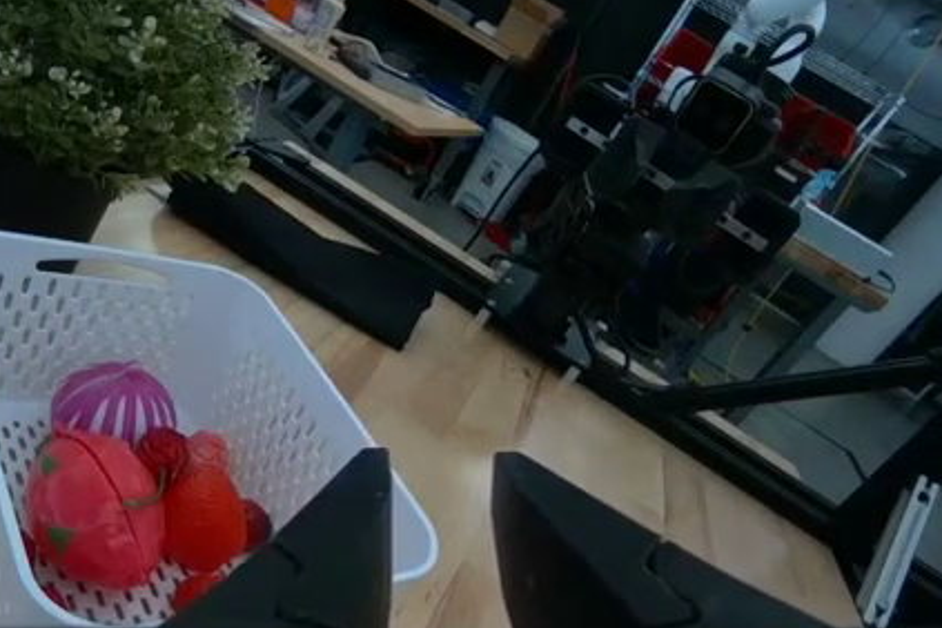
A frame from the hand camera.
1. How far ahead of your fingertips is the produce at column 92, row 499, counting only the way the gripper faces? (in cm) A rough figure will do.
13 cm forward.
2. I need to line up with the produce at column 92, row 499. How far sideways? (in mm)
Maybe 113 mm left.
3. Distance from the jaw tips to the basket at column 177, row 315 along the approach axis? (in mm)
249 mm from the fingertips.
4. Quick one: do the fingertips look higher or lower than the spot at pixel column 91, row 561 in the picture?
The fingertips are higher in the picture.
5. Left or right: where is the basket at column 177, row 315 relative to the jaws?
The basket at column 177, row 315? left.
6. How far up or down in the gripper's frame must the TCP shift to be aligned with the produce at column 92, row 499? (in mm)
Shift 78 mm down.
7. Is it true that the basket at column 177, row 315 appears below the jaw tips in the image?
No.
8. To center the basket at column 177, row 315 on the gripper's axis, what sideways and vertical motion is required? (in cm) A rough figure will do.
Move 11 cm left and 4 cm down.
